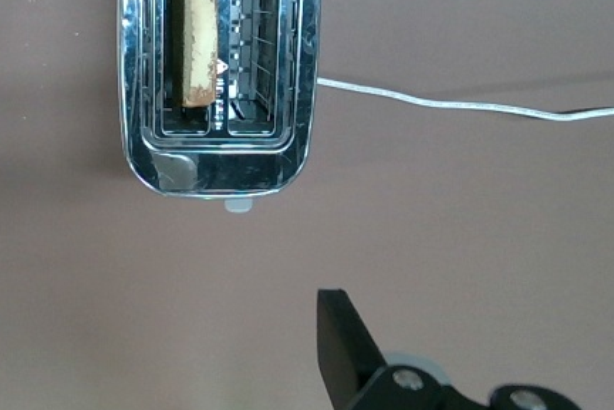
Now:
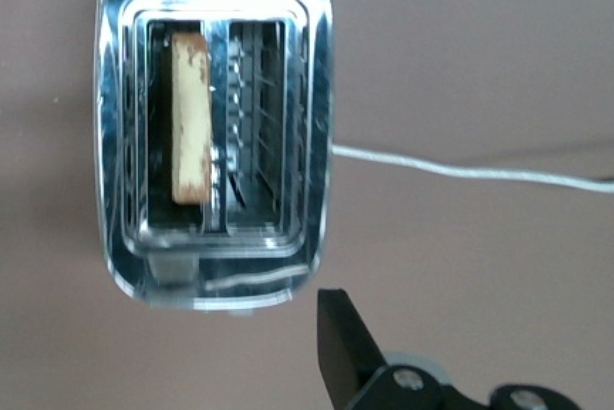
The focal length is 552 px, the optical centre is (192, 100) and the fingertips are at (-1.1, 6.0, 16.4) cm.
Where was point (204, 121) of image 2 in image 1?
[212, 33]
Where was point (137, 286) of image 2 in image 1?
[152, 180]
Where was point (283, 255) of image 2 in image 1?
[275, 152]
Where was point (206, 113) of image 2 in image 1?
[214, 27]
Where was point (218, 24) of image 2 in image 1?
out of view
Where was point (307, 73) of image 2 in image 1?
[298, 0]
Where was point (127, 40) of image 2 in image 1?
out of view
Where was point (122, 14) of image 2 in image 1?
out of view
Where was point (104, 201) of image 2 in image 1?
[126, 107]
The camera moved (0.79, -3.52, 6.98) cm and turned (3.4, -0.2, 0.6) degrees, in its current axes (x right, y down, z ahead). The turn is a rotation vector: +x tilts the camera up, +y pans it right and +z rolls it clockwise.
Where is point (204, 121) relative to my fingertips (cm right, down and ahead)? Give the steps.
Match in image 1: (212, 33)
Lens distortion: small
Corrected for the turn = (212, 33) rotated by (-3.4, 0.2, -0.6) degrees = (213, 66)
Shift in y = 66 - 121 = -55 px
Pixels from centre = 66 - 100 = -34 px
Depth = (focal length · move down - pixels from centre · move ahead) / shift = (552 · (-3.52) - (-34) · 6.98) / (-55) = (-1943.04 - (-237.32)) / (-55) = -1705.72 / (-55) = 31.0 cm
Right of the camera = (x - centre x) · depth / focal length = (204 - 192) · 31.0 / 552 = 0.7 cm
Down from the camera = (y - centre y) · depth / focal length = (121 - 100) · 31.0 / 552 = 1.2 cm
Offset = (right, down, depth) - fingertips = (0.7, 1.2, 31.0) - (-1.1, 6.0, 16.4) = (1.8, -4.8, 14.6) cm
Would the fingertips close on that exact spot? no
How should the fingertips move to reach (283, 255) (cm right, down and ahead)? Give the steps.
Match in image 1: (275, 152)
Lens distortion: small
Corrected for the turn = (275, 152) rotated by (-3.4, 0.2, -0.6) degrees = (278, 184)
Shift in y = 184 - 255 = -71 px
Pixels from centre = 184 - 100 = 84 px
Depth = (focal length · move down - pixels from centre · move ahead) / shift = (552 · (-3.52) - 84 · 6.98) / (-71) = (-1943.04 - 586.32) / (-71) = -2529.36 / (-71) = 35.6 cm
Right of the camera = (x - centre x) · depth / focal length = (283 - 192) · 35.6 / 552 = 5.9 cm
Down from the camera = (y - centre y) · depth / focal length = (255 - 100) · 35.6 / 552 = 10.0 cm
Offset = (right, down, depth) - fingertips = (5.9, 10.0, 35.6) - (-1.1, 6.0, 16.4) = (7.0, 4.0, 19.2) cm
Would the fingertips close on that exact spot? no
